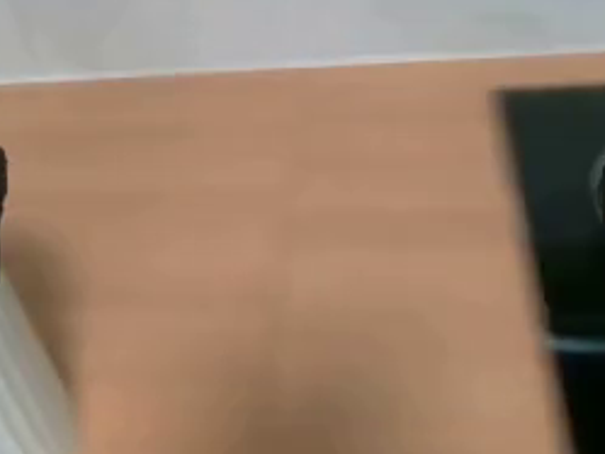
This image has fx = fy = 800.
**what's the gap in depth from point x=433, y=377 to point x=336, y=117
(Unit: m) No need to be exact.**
0.28

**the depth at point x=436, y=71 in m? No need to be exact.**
0.91

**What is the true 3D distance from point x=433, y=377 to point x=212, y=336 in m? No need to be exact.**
0.18

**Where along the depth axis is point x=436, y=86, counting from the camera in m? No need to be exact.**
0.90

